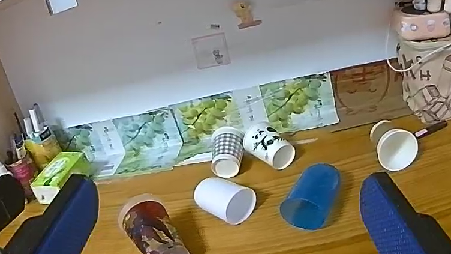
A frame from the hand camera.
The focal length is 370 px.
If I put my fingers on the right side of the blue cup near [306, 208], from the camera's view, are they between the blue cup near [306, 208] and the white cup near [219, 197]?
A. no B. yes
A
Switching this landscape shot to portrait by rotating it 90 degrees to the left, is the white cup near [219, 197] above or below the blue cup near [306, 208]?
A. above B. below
B
